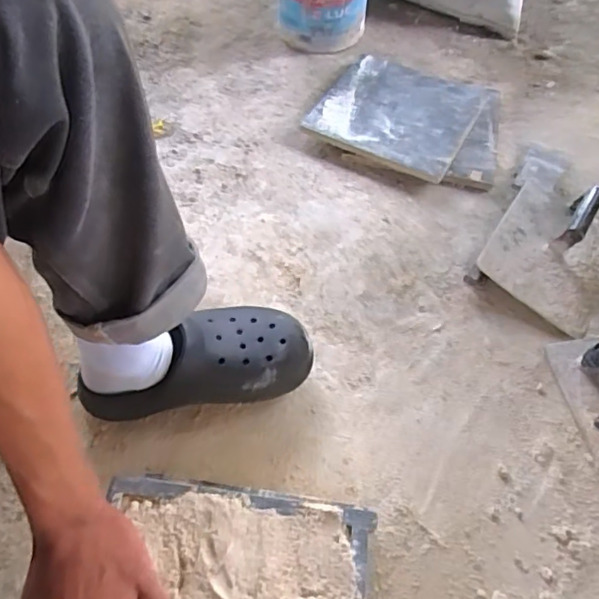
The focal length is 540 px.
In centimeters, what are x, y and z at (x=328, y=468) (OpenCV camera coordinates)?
(3.1, 18.7, 65.0)

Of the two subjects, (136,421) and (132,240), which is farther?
(136,421)

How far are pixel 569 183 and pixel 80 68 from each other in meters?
0.811

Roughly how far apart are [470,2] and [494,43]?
98mm

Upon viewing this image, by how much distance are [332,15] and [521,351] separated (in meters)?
0.677

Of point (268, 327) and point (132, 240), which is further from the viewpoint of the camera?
point (268, 327)

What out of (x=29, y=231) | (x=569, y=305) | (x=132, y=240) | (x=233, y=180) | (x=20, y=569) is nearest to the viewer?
(x=29, y=231)

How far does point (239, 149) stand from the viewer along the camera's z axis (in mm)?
903

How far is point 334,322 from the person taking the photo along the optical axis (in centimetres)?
74.1

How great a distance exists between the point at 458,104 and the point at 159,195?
697mm

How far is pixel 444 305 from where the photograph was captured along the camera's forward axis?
2.544 feet

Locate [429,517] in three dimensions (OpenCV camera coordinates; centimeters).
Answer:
(13.9, 23.1, 63.4)

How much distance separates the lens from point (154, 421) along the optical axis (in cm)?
66.7

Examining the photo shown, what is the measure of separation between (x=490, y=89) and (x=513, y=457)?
667 millimetres

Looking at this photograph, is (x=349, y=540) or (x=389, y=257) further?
(x=389, y=257)

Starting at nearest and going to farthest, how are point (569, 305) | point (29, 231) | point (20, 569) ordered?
point (29, 231) < point (20, 569) < point (569, 305)

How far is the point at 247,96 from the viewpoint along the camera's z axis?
3.178 feet

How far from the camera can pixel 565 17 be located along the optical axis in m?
1.142

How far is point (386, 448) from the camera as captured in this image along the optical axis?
0.670m

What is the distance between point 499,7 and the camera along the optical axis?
104.6 cm

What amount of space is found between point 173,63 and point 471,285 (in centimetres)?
70.5

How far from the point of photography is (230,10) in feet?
3.627

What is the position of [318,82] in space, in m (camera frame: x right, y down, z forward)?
(0.036, -0.413, 0.990)
